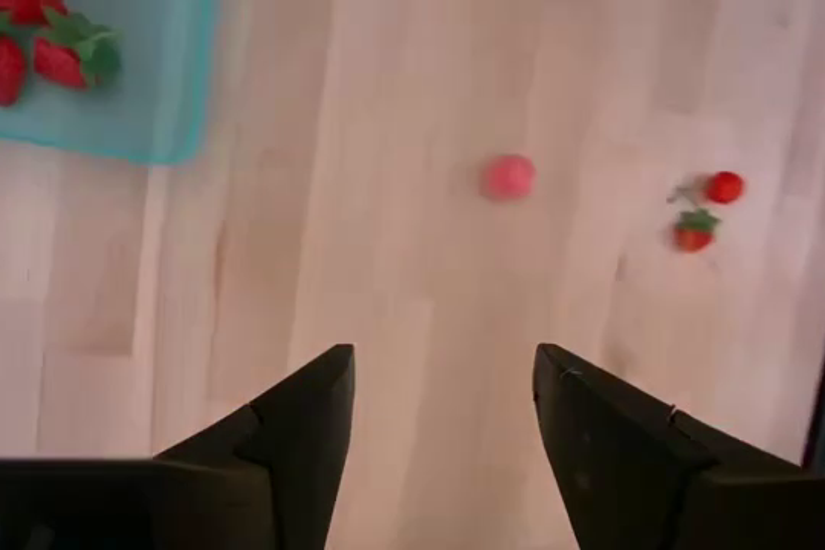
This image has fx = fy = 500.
Camera view: the tupperware @ (138, 115) left or right of the gripper?
Answer:
left
remaining gripper advance to the tupperware @ (138, 115), in millimeters?
Answer:
204
